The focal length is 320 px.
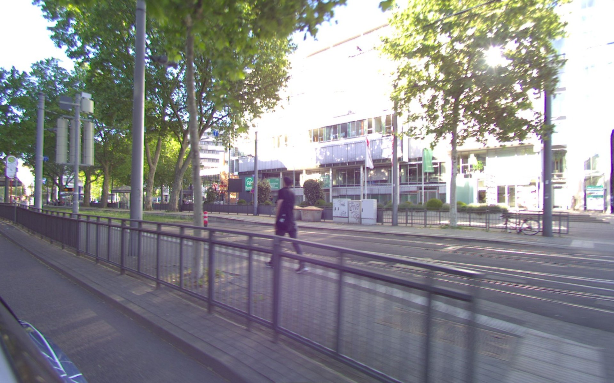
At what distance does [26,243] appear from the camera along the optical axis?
9.45 m

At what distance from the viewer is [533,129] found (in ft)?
41.8

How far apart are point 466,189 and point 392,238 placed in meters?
29.7

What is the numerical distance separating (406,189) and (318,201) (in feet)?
39.3

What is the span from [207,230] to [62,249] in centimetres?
724

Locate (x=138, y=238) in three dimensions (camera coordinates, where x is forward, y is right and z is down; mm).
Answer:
(10255, -5245, 1515)

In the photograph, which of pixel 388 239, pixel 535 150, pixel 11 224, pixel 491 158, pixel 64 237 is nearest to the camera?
pixel 64 237

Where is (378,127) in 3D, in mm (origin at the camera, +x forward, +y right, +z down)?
(45107, 10721, -8632)

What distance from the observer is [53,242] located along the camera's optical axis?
9568 millimetres

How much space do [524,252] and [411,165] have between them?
34.3 m

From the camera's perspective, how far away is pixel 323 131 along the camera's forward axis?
49925 mm

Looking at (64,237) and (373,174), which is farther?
(373,174)

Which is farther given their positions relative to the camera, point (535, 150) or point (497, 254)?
point (535, 150)

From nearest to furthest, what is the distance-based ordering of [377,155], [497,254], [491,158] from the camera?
[497,254] < [491,158] < [377,155]

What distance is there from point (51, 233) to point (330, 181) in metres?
41.7

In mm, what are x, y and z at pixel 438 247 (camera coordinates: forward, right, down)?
(10073, 4312, 1753)

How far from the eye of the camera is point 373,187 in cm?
4474

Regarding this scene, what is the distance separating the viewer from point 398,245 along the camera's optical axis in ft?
34.5

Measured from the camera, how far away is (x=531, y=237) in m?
12.6

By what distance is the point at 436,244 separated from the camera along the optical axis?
1114 cm

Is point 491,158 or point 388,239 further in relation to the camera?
point 491,158

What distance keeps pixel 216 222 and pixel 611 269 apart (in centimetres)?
1862

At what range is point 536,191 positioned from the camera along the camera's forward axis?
33052mm
